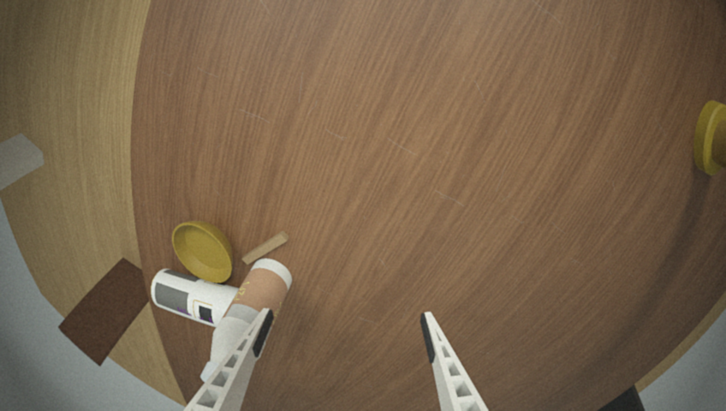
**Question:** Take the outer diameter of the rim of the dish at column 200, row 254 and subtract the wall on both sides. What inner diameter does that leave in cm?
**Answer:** 7

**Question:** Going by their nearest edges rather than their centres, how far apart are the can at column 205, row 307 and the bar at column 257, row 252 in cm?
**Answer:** 4

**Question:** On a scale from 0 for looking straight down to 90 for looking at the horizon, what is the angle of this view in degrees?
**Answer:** 28

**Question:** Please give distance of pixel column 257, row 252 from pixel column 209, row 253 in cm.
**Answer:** 7

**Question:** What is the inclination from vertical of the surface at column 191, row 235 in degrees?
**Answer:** 90

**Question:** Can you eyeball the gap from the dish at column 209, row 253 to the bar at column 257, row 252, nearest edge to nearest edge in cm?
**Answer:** 1

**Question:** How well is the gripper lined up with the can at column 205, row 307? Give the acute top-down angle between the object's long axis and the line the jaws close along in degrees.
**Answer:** 4

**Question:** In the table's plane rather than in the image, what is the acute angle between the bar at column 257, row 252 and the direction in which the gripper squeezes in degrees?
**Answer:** 35

